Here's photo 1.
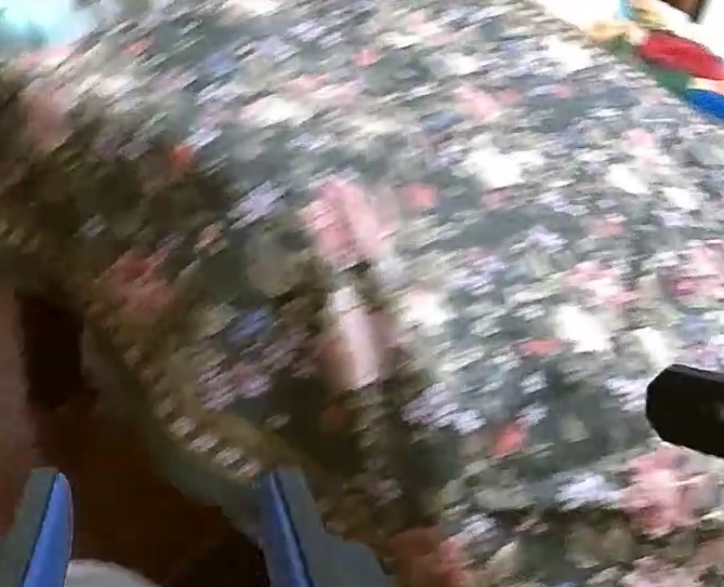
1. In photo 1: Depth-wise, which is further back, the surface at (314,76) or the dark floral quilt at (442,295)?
surface at (314,76)
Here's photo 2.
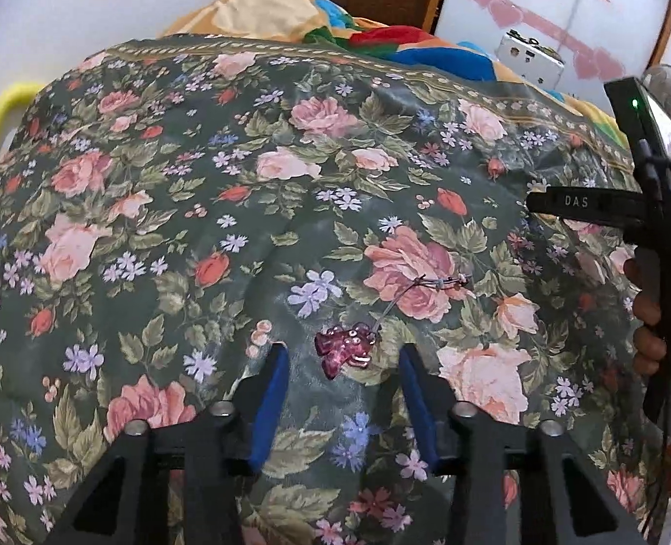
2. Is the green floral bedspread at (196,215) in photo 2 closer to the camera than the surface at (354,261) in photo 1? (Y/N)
Y
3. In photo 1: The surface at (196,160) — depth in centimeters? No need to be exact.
39
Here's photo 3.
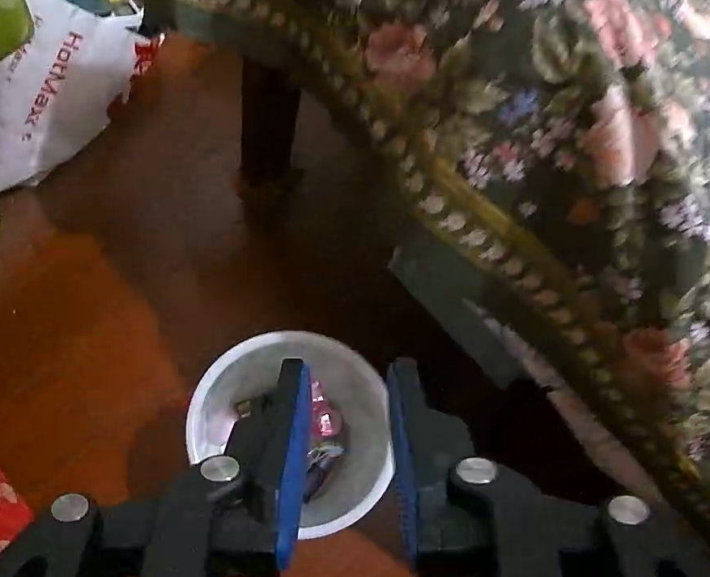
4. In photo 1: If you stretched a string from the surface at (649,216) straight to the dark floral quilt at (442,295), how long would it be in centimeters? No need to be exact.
29
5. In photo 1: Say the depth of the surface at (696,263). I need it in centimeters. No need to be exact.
54
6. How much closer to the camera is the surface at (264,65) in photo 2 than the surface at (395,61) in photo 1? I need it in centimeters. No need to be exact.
34
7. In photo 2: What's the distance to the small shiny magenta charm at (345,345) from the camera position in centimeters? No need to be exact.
13
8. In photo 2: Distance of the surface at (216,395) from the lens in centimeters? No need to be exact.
11
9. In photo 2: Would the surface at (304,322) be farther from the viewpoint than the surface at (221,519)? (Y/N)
Y
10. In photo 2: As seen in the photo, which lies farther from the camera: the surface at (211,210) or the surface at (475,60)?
surface at (475,60)
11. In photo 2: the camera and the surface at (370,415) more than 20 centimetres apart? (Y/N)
N
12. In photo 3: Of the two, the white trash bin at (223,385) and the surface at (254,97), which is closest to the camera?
white trash bin at (223,385)
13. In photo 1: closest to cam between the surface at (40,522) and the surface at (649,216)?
surface at (40,522)
